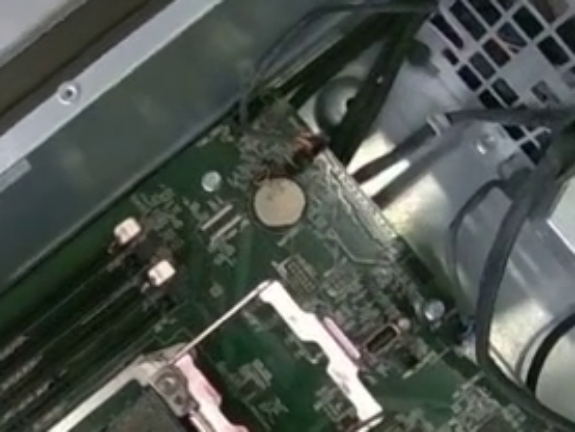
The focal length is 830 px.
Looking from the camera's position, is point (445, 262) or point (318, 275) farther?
point (445, 262)

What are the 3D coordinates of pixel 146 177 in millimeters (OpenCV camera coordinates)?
(-56, -15, 328)

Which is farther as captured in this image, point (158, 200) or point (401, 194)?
point (401, 194)

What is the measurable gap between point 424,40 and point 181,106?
123mm

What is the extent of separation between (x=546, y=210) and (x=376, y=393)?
0.335ft

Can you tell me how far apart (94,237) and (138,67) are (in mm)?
147

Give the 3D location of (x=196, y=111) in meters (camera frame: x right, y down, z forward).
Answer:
(-0.034, -0.038, 0.305)

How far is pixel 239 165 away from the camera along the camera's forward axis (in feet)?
1.100

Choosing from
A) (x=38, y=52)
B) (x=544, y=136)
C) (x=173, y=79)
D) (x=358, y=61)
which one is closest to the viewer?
(x=38, y=52)

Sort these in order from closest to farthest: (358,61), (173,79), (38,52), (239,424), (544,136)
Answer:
1. (38,52)
2. (173,79)
3. (239,424)
4. (544,136)
5. (358,61)

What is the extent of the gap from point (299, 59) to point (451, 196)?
0.085m

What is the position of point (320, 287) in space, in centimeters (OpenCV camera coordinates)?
(1.2, 2.9, 33.1)

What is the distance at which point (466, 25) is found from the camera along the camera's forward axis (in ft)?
1.098

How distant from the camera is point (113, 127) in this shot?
24.5 cm

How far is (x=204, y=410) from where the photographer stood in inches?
12.00

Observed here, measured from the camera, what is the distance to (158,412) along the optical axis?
0.308 metres

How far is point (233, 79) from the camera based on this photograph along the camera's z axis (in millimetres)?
303

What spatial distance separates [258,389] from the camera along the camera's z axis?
319 mm

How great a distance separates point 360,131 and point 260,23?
0.097m

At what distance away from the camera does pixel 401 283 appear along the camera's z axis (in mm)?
336

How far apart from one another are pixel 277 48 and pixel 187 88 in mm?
46

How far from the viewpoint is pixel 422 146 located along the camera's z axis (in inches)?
14.34

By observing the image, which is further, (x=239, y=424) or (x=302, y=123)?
(x=302, y=123)
